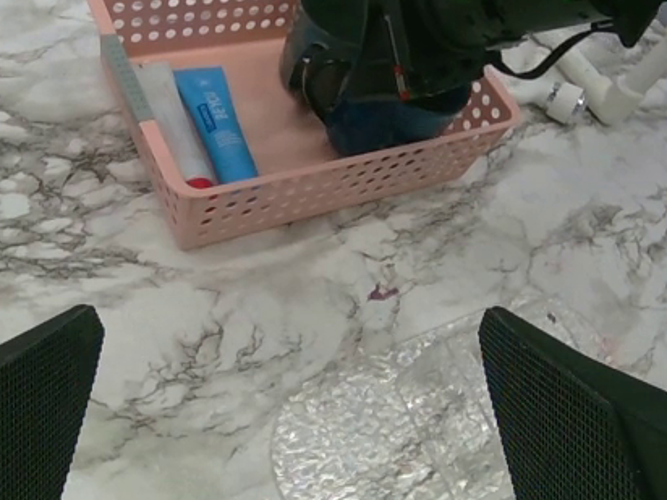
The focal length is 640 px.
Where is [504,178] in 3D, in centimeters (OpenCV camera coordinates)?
(15.8, -6.6, 59.2)

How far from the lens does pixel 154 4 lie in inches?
19.57

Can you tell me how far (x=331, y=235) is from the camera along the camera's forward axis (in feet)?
1.641

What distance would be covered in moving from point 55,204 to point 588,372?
0.419 meters

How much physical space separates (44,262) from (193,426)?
0.149 meters

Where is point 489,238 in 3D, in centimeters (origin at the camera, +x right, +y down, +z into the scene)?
(13.4, -1.0, 54.9)

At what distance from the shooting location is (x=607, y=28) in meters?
0.296

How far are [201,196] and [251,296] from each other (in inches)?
3.84

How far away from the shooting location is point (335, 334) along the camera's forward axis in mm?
457

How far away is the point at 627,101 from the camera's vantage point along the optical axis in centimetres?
64.9

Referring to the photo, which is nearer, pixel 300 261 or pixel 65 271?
pixel 65 271

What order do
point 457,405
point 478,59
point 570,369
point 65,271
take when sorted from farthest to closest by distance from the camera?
point 457,405, point 65,271, point 478,59, point 570,369

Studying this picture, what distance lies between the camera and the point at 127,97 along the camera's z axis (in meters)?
0.409

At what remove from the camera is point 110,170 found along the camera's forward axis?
471mm

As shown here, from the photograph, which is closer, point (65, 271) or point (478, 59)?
point (478, 59)

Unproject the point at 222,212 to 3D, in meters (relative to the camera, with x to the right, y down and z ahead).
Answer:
(-0.074, -0.025, 0.424)

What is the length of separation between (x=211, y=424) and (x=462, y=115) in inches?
13.15

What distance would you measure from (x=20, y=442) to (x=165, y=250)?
0.350 meters

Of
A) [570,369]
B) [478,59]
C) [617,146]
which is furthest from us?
[617,146]

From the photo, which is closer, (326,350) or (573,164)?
(326,350)

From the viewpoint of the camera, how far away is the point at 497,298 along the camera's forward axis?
1.699 feet

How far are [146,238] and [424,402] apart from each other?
229 mm

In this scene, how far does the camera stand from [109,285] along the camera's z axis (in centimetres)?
42.5
